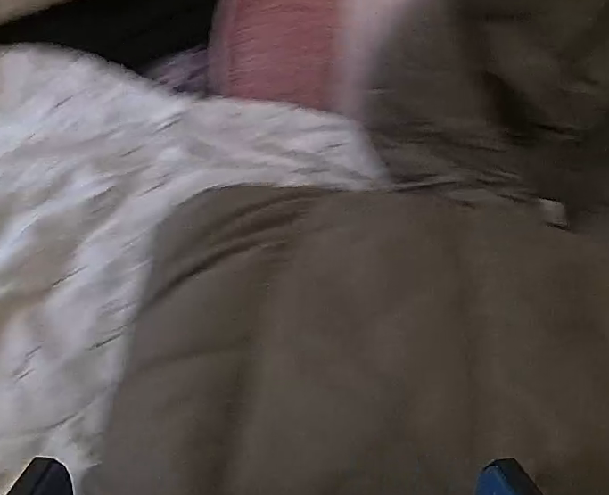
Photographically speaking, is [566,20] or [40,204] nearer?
[566,20]

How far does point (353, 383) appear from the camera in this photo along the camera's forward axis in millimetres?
161

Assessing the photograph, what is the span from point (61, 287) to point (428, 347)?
0.674 ft

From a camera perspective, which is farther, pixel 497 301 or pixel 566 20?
pixel 566 20

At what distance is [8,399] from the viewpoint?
0.21 m

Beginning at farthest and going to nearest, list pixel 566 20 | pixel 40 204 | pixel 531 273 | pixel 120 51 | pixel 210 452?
pixel 120 51 → pixel 40 204 → pixel 566 20 → pixel 531 273 → pixel 210 452

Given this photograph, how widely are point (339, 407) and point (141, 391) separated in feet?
0.21

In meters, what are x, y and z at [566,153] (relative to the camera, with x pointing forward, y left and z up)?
(0.380, -0.198, 0.075)

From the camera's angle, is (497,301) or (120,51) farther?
(120,51)

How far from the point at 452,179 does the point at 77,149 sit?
264 millimetres

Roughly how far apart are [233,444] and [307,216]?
11.8cm

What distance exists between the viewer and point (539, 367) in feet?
0.54

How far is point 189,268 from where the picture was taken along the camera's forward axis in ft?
0.70

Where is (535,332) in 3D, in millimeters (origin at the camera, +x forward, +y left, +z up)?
(178, -80, -28)

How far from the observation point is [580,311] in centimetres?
19.6

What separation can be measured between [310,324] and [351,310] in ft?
0.05

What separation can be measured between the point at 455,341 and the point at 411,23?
18.9 centimetres

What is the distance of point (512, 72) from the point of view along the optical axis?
31.3cm

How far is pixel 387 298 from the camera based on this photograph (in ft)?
0.62

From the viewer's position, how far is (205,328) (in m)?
0.18

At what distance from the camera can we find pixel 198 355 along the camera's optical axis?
0.17 meters

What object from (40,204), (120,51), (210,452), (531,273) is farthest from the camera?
(120,51)

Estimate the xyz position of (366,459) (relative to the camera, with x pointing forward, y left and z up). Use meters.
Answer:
(0.142, -0.018, -0.058)
